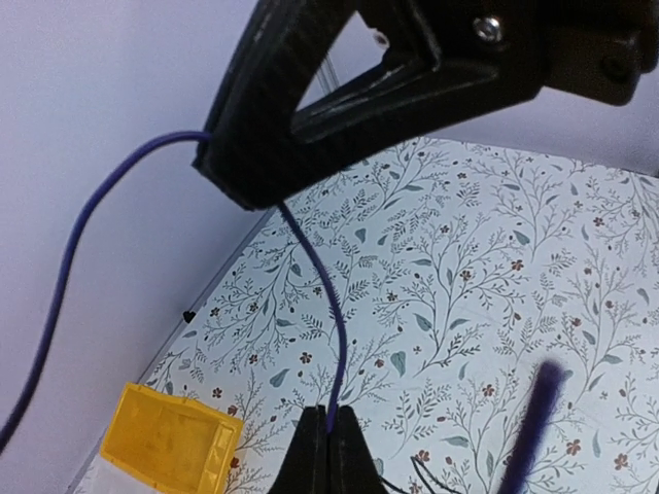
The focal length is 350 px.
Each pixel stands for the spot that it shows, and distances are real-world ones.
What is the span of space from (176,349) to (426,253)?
429mm

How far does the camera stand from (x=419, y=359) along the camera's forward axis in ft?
1.311

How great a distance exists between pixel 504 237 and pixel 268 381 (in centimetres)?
39.0

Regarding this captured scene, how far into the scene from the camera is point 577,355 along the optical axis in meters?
0.325

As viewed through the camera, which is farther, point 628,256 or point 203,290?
point 203,290

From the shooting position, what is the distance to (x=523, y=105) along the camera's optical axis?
0.551 metres

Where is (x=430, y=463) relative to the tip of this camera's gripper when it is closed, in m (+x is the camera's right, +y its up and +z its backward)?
(0.112, -0.186, -0.220)

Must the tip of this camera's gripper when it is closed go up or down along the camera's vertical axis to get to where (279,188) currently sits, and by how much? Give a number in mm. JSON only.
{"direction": "up", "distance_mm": 62}

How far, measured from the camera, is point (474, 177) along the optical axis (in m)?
0.564

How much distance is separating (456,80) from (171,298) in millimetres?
598

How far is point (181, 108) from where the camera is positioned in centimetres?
50.0

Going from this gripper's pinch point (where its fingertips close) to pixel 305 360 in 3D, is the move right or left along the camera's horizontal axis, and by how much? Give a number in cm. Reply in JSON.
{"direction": "left", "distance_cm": 2.8}

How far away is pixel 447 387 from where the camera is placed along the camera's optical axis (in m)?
0.365

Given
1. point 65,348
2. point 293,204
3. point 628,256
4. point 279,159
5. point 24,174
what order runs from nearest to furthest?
point 279,159
point 24,174
point 628,256
point 65,348
point 293,204

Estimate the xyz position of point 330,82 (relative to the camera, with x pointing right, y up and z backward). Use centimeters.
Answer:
(0.9, 36.7, -75.1)

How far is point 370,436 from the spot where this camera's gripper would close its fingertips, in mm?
316

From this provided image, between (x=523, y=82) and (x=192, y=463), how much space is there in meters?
0.518

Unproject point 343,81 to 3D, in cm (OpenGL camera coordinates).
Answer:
(3.9, 36.6, -74.5)

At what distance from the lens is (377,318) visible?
0.456 meters

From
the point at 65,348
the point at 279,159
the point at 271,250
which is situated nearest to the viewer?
the point at 279,159

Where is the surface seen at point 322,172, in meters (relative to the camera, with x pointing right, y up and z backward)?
(-0.001, 0.013, -0.066)

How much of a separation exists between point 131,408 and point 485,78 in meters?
0.534

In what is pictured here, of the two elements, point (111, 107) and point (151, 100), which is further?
point (151, 100)

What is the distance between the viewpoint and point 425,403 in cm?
36.2

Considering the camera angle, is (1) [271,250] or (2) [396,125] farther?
(1) [271,250]

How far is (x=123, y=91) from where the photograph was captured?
1.359 ft
